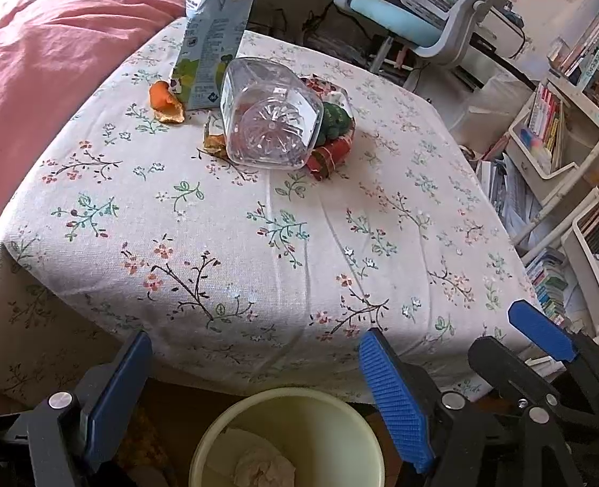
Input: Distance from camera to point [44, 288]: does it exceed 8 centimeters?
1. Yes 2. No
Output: 1
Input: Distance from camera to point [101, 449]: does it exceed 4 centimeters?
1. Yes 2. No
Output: 1
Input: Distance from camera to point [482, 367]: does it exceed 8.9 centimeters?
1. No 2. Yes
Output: 2
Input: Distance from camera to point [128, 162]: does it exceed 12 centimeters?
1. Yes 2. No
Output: 1
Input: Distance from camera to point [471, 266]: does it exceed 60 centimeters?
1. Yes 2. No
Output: 2
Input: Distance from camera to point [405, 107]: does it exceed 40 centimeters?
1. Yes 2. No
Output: 1
